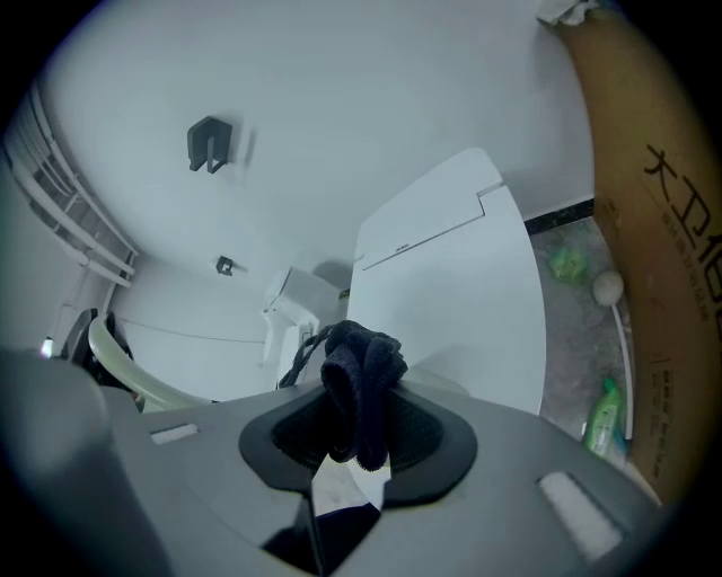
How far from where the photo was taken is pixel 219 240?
0.937 m

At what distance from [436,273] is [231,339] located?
260.0cm

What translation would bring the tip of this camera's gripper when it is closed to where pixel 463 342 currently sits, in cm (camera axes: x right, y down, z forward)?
(13.6, 0.8, 8.3)

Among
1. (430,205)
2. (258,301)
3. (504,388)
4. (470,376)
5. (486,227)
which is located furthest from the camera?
(258,301)

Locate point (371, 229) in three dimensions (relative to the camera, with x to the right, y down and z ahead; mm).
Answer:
(32, -180, 461)

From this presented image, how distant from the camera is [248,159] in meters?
0.423

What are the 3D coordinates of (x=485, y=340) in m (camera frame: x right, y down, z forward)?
(0.146, 0.056, 0.168)

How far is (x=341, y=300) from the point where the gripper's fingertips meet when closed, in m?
0.876

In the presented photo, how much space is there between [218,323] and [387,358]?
264.7 cm

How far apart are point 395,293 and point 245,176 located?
68.4 centimetres

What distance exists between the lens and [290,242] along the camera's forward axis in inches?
34.61

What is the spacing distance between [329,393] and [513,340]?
190 millimetres

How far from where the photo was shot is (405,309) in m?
0.285

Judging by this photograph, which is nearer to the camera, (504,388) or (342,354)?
(342,354)

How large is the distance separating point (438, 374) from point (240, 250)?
1332mm

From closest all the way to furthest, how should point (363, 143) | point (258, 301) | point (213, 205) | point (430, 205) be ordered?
point (430, 205) < point (363, 143) < point (213, 205) < point (258, 301)

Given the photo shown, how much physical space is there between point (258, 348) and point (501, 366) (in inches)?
103.92

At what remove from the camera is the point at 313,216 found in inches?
26.53

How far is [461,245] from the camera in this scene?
228mm

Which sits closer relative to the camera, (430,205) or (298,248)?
(430,205)

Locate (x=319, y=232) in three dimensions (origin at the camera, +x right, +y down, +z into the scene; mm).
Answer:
(-192, -287, 769)

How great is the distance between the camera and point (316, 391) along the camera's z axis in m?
0.080

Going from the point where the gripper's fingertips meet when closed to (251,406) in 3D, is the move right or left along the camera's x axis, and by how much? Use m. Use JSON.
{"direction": "left", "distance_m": 0.040}

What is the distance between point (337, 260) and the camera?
984 mm

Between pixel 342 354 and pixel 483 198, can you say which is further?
pixel 483 198

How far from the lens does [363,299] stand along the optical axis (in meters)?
0.398

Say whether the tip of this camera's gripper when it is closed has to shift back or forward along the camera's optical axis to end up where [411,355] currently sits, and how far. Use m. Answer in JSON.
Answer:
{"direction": "forward", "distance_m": 0.141}
